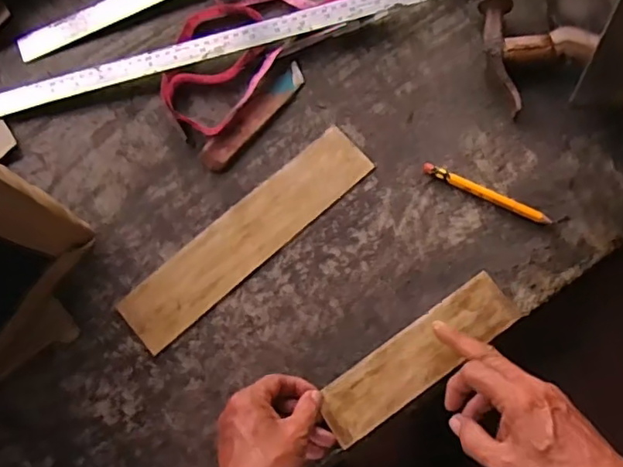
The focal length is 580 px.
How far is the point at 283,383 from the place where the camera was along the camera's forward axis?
1.598 feet

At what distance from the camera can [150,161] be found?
58.6 cm

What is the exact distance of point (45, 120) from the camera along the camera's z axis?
23.84 inches

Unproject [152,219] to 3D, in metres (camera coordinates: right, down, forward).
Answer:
(-0.155, -0.013, 0.569)

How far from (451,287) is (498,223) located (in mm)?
75

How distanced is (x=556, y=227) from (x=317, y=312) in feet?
0.758

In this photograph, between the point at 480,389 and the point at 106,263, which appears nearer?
the point at 480,389

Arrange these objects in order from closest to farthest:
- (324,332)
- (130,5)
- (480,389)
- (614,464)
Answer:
1. (614,464)
2. (480,389)
3. (324,332)
4. (130,5)

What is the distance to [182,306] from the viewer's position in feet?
1.774

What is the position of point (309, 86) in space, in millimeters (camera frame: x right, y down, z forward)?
(-2, -148, 589)

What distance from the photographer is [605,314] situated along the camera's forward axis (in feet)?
3.628

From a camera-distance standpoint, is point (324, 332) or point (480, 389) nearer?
point (480, 389)

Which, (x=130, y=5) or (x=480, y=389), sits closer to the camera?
(x=480, y=389)

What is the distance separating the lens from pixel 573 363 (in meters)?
1.088

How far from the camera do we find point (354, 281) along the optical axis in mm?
535

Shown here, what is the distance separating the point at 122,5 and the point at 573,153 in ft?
1.582

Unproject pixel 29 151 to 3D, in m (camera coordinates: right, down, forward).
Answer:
(-0.288, -0.084, 0.599)

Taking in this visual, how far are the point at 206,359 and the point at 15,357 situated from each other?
0.174 m

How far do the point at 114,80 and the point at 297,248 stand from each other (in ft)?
0.856

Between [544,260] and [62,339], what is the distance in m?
0.449

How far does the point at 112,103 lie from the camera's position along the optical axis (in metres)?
0.604

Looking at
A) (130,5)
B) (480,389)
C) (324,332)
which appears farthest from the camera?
(130,5)

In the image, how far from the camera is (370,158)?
56.2 centimetres
